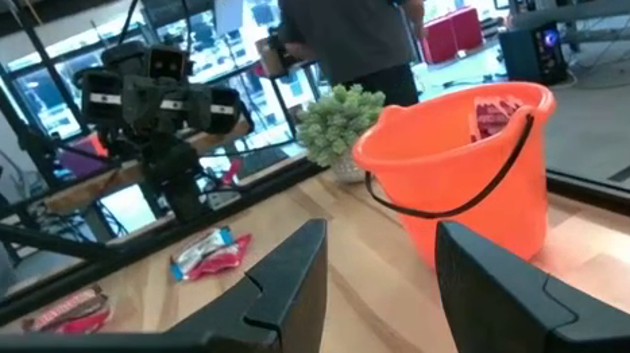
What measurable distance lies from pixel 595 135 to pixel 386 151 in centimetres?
237.6

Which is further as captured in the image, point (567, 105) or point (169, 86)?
point (567, 105)

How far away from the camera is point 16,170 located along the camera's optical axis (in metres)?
2.23

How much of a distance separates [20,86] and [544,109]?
403.5 centimetres

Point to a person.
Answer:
[347, 4]

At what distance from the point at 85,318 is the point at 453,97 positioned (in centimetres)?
53.0

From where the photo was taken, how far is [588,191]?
408 mm

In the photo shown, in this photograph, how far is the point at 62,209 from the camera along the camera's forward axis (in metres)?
1.93

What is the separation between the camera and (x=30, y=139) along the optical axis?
2143mm

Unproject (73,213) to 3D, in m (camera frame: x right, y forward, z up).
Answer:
(-1.013, 1.938, -0.155)

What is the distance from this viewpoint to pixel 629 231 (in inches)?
13.33

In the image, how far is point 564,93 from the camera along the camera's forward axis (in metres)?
3.00

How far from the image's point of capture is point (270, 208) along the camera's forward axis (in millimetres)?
721

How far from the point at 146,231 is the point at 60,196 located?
1.34 m

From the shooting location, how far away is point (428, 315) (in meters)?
0.35

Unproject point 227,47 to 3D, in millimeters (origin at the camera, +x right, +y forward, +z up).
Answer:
(-787, 4057, 1176)

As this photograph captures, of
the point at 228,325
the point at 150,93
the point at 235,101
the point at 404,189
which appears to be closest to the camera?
the point at 228,325

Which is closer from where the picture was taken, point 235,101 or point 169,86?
point 169,86
